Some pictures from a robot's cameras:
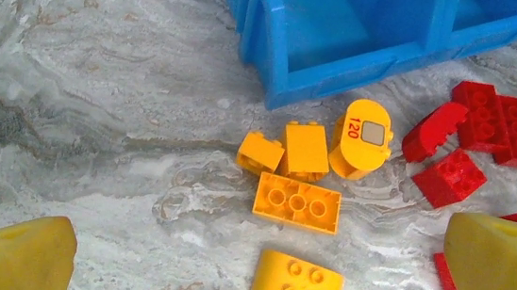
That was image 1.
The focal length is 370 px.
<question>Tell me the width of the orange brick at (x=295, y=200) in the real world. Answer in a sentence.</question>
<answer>The orange brick at (x=295, y=200) is roughly 3.2 centimeters across.</answer>
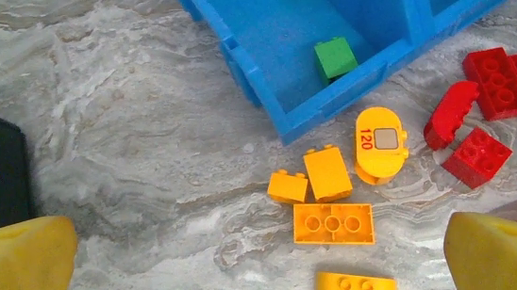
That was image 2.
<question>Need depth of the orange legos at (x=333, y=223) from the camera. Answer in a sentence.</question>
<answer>Along the camera's viewing axis, the orange legos at (x=333, y=223) is 31.0 centimeters out.</answer>
